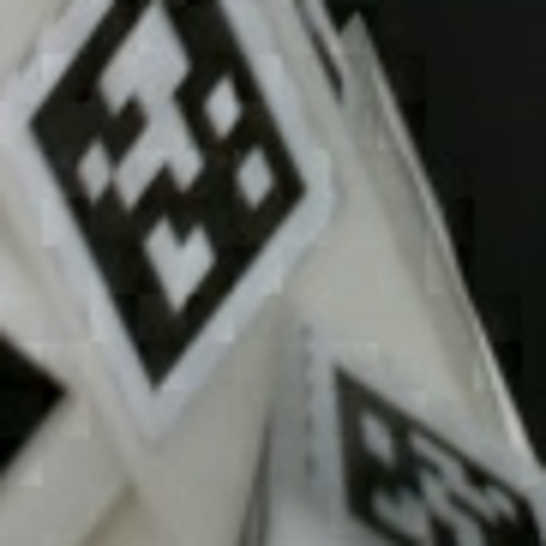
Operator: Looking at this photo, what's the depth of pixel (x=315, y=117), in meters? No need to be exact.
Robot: 0.10 meters from the camera.
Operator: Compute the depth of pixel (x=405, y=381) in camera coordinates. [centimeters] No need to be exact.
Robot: It's about 10 centimeters away.
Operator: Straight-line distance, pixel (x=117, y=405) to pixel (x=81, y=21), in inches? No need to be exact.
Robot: approx 1 inch
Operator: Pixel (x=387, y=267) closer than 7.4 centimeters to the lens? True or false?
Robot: false
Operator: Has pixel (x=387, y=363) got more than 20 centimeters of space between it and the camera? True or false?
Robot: false
